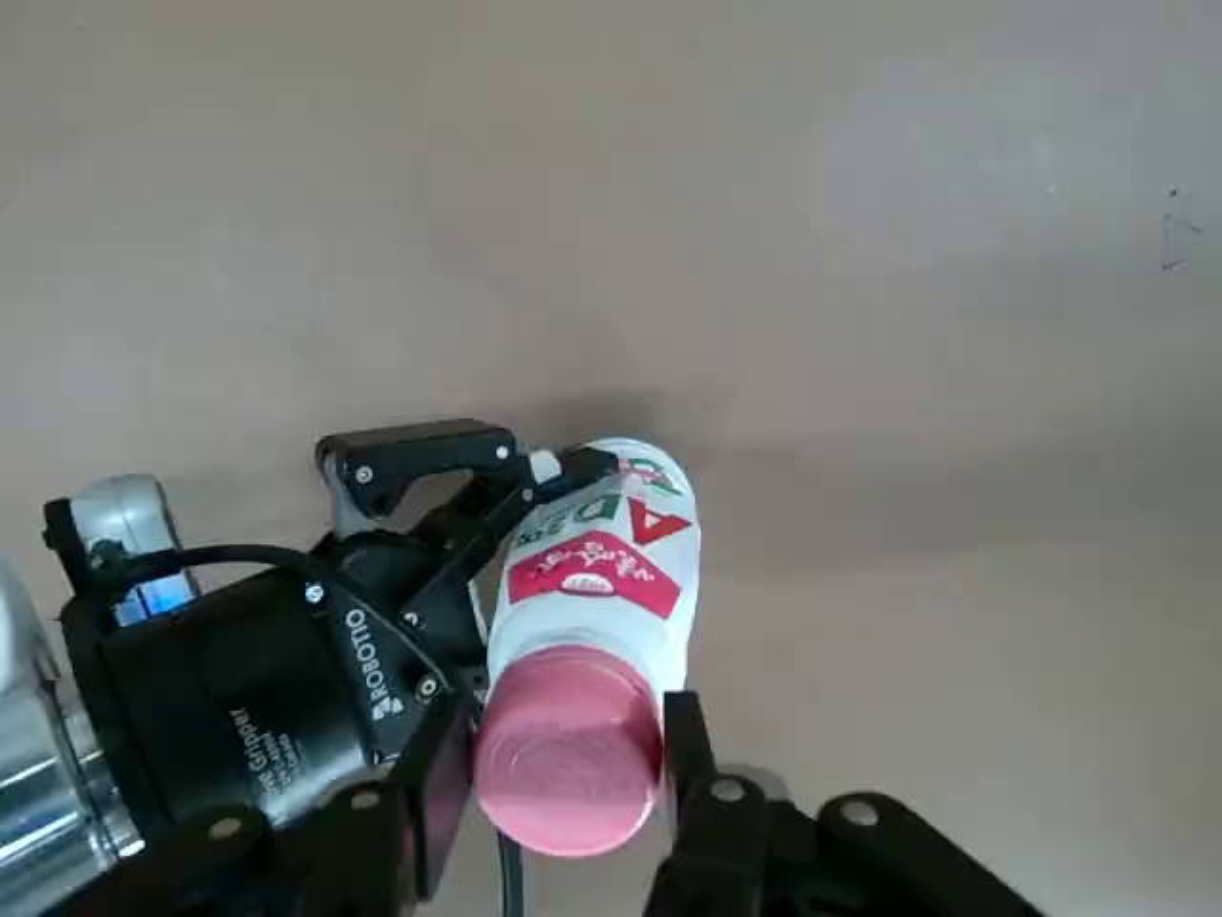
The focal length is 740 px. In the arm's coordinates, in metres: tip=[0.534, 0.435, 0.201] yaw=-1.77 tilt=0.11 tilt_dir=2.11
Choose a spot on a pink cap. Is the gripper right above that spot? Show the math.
Pink cap: at (569, 755)
Going straight down, the gripper lands at: (573, 720)
Gap right in the picture: about 0.001 m
Gap up in the picture: about -0.003 m
Picture right, in the arm's axes = (cos(yaw), sin(yaw)) = (cos(-1.77), sin(-1.77)) = (-0.198, -0.980)
Picture up, in the arm's axes = (-sin(yaw), cos(yaw)) = (0.980, -0.198)
Move = gap right * picture right + gap up * picture up = 0.001 * (-0.198, -0.980) + (-0.003) * (0.980, -0.198) = (-0.003, 0.000) m
Goal = tip + move = (0.534, 0.435) + (-0.003, 0.000) = (0.531, 0.435) m
Distance to move = sqrt((-0.003)^2 + 0.000^2) = 0.003 m
Lined up (within 0.02 m)? 0.003 < 0.02, so yes
